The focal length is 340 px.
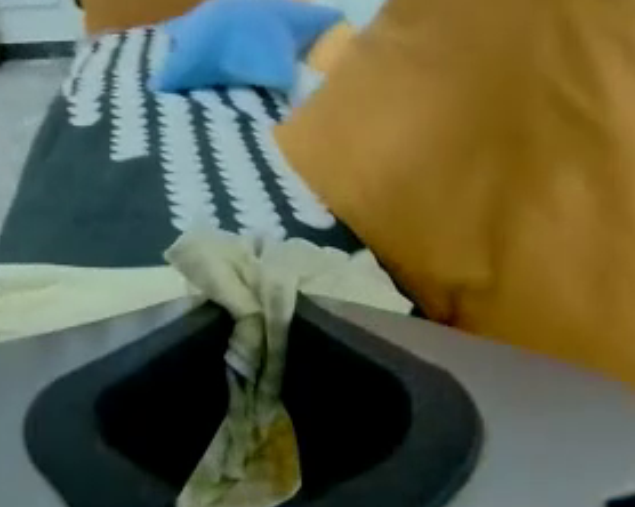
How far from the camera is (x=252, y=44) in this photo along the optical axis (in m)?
0.442

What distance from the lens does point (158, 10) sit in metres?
0.637

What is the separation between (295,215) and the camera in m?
0.373

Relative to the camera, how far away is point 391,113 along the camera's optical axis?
304 mm

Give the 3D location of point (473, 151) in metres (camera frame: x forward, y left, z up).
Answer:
(0.251, -0.122, 0.070)

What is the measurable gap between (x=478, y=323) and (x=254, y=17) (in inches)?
19.68

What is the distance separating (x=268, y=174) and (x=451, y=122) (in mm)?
216

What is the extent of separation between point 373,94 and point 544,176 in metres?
0.180

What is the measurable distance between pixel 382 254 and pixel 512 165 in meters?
0.135

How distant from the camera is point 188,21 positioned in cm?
46.2

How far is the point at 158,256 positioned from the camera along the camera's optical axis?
304mm

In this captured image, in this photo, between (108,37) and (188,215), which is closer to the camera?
(188,215)

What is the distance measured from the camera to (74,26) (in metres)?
1.096

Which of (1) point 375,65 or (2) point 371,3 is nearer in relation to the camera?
(1) point 375,65

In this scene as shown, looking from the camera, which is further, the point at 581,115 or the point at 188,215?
the point at 188,215

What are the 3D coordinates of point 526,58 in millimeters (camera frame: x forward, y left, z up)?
(221, -168, 134)

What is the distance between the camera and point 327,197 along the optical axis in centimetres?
37.5

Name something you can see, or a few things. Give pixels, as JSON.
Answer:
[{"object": "cream shorts", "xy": [245, 400]}]
